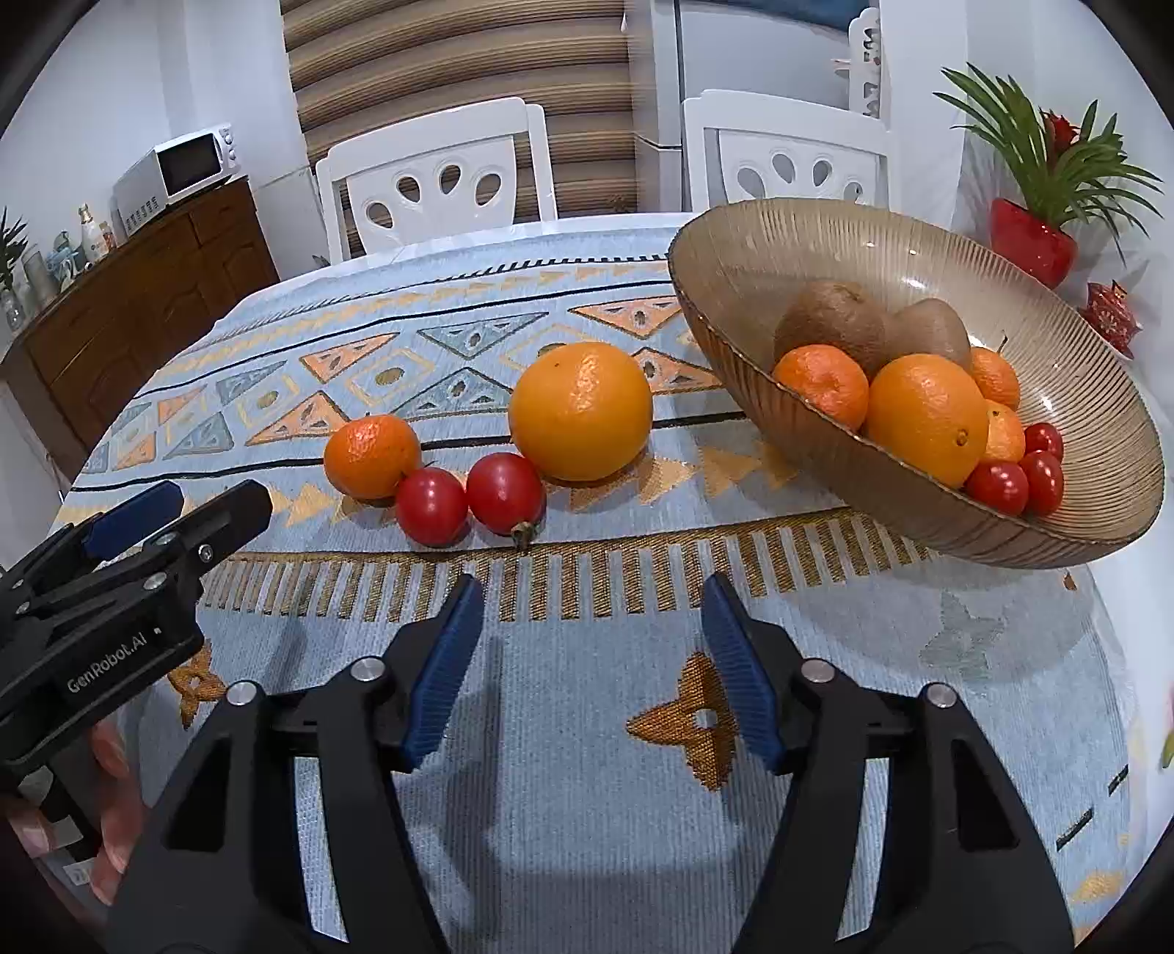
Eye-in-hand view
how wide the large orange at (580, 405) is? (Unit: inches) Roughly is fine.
Around 2 in across.
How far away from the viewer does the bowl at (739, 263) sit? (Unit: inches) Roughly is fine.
Roughly 9 in from the viewpoint.
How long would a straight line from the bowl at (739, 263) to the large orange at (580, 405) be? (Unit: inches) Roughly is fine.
Around 6 in.
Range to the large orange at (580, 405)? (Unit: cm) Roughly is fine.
16 cm or so.
